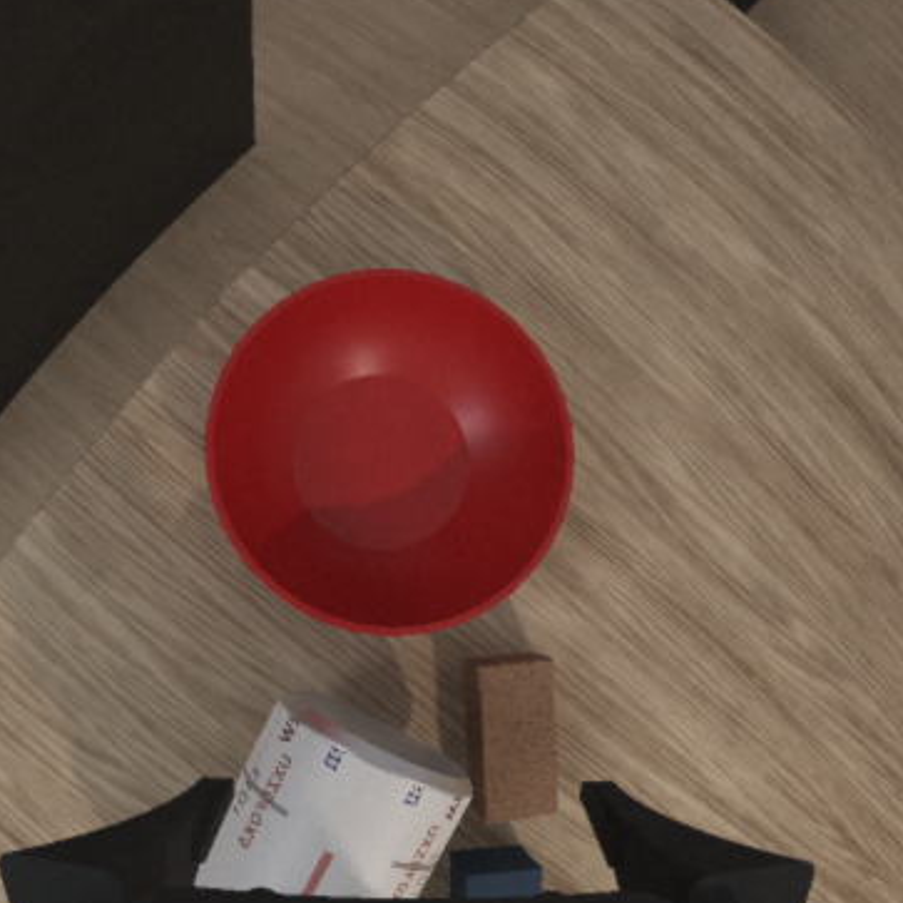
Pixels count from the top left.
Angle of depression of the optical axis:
74 deg
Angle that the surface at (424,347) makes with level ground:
45 deg
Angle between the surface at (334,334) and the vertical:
40 deg
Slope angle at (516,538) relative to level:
60 deg
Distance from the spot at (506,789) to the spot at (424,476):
0.125 m
